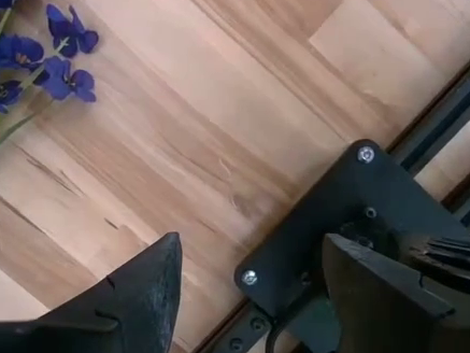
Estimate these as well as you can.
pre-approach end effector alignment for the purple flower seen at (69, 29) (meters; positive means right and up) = -0.113, +0.072
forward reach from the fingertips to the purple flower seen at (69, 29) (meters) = 0.151
